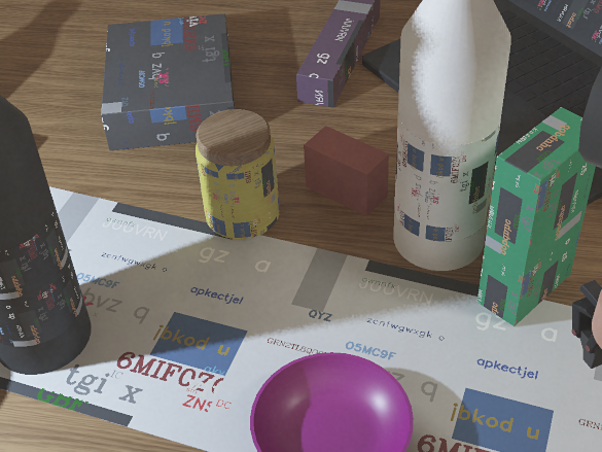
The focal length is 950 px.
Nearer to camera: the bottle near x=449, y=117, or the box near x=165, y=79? The bottle
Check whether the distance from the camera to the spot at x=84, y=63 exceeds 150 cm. No
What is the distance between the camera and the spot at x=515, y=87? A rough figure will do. 107 cm
